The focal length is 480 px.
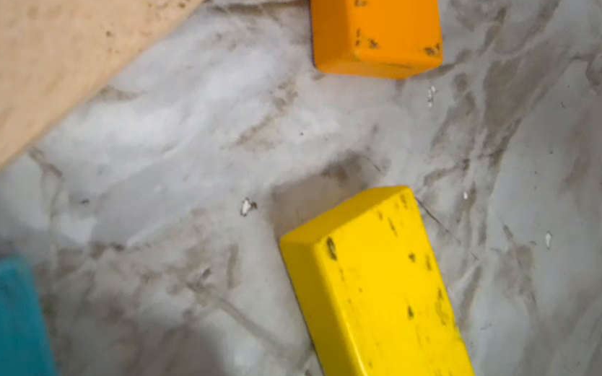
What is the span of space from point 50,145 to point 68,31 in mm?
22

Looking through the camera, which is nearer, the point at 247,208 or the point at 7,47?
the point at 7,47

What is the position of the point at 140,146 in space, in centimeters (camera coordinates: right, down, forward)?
(-3.3, -0.8, 9.4)

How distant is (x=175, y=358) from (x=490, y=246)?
95mm

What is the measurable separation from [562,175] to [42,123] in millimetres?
157

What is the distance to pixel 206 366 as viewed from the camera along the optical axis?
0.332ft

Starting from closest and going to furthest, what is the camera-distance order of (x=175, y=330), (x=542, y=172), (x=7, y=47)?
1. (x=7, y=47)
2. (x=175, y=330)
3. (x=542, y=172)

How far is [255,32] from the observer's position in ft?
0.361

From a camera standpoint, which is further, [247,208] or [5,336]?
[247,208]

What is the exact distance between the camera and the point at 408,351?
112 millimetres

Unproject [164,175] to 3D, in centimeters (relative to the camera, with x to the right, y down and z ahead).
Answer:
(-2.8, -0.2, 9.7)

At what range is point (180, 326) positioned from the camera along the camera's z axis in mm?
98

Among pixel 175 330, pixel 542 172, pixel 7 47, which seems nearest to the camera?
pixel 7 47

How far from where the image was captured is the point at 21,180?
81 millimetres

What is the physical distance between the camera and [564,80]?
0.176m

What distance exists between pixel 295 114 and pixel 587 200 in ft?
0.370

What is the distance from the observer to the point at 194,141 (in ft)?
0.331

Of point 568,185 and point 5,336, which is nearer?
point 5,336

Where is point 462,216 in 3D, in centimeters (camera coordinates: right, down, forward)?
(4.2, 0.7, 14.5)

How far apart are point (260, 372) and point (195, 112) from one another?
0.054 m

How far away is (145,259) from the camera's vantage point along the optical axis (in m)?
0.094

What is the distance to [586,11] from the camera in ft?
0.609

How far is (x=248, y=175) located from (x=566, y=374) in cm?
11.9
